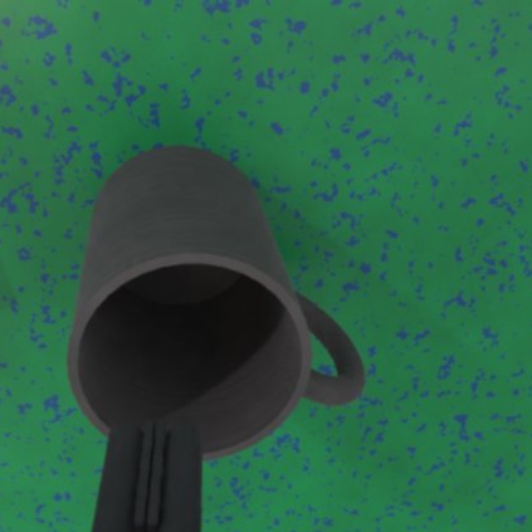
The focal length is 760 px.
Does point [345, 237] lie on the left-hand or right-hand side of the gripper?

Right

Does point [433, 205] lie on the left-hand or right-hand side of the gripper?

Right

Find the distance between the mug and the camera.

12.4 in

How far does the arm still need to advance before the fingertips are even with point [345, 237]?

6.1 in

Ignoring left-right and up-down, how far ahead of the fingers along the gripper's axis is point [433, 205]?

6.2 in

